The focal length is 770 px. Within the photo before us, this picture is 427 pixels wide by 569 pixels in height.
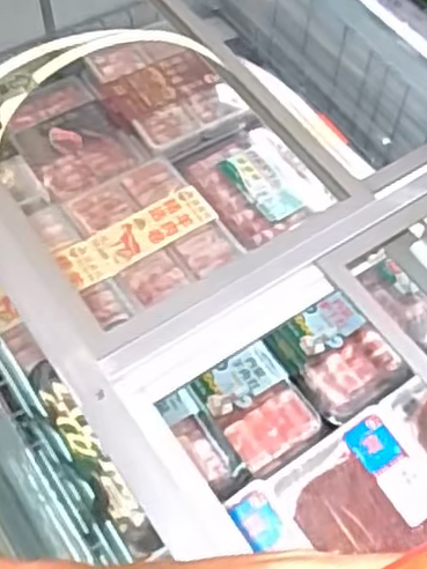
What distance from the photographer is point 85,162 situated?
1172 mm

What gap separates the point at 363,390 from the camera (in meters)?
0.956

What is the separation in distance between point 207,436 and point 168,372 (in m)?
0.217

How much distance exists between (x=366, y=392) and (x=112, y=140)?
1.810 ft

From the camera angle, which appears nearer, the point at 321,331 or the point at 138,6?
the point at 321,331

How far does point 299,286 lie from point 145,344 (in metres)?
0.162

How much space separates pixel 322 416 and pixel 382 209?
309mm

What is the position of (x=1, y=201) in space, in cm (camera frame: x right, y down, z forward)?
(-20.4, -8.1, 76.0)

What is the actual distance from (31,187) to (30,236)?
0.363m

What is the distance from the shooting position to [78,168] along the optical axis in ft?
3.823

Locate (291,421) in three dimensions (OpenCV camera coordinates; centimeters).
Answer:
(9.7, 16.8, 94.7)

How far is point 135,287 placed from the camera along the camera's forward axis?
1043mm

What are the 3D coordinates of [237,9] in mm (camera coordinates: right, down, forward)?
(42, -472, 1297)

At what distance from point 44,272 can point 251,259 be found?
197 millimetres

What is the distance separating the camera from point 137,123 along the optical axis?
45.58 inches

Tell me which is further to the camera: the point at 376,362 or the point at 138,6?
the point at 138,6

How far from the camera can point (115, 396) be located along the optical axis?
0.666m

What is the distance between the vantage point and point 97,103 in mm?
1225

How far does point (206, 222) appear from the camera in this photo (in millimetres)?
1085

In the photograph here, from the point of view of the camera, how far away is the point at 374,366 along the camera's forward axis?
0.977 m
